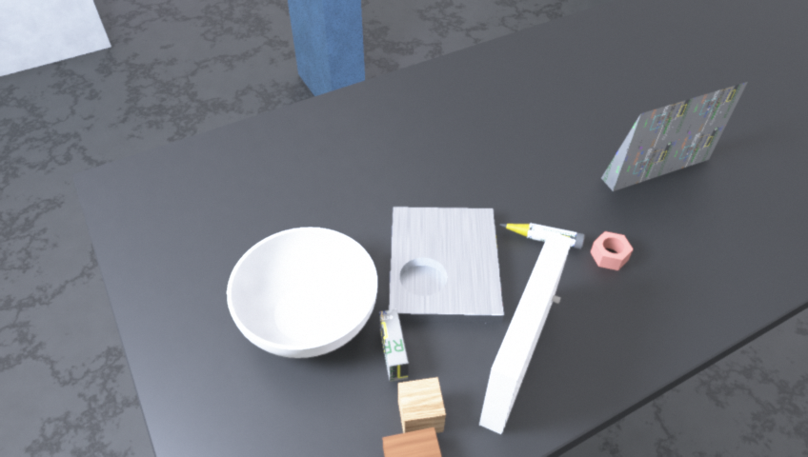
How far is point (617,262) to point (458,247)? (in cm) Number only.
18
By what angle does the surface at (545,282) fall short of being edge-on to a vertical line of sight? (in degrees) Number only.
90
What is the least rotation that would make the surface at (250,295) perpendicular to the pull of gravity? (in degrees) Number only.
48
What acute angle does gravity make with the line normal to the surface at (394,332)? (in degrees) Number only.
0
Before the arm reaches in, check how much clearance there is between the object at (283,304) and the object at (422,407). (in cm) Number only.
7
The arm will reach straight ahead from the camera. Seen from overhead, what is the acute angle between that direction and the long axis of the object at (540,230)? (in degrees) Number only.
75
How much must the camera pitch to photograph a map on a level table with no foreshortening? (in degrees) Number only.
41
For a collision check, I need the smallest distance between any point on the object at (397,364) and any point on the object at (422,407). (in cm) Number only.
2
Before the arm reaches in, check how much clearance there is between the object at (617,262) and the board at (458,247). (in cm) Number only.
12
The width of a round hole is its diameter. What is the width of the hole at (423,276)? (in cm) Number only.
5
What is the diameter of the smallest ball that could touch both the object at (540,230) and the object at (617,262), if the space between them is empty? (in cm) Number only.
1
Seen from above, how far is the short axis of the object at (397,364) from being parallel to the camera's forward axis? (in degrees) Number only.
80
